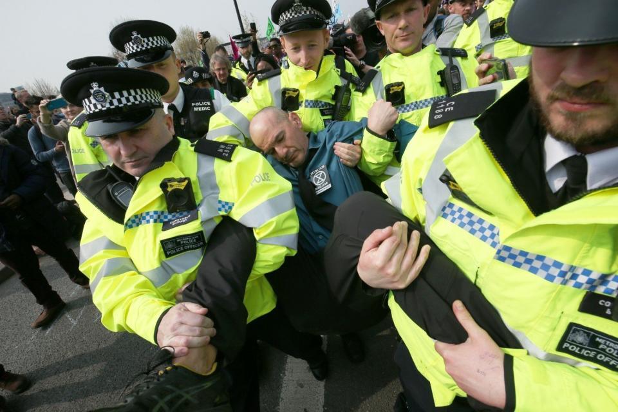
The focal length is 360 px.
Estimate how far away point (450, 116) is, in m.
0.673
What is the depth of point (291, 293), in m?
1.062
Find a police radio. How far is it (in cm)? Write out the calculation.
Location: (450, 76)
Edge pixels: (447, 49), (452, 95)
Size in pixels = √((452 - 447)² + (95 - 49)²) = 46 px
Actual size ≈ 14.8 cm
Depth = focal length · actual size / size in pixels = 360 · 14.8 / 46 = 115.8 cm
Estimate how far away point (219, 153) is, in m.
0.959
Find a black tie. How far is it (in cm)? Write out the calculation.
Location: (573, 177)
Edge pixels: (564, 203), (580, 154)
Size in pixels = √((580 - 564)² + (203 - 154)²) = 52 px
Actual size ≈ 8.1 cm
Depth = focal length · actual size / size in pixels = 360 · 8.1 / 52 = 56.1 cm
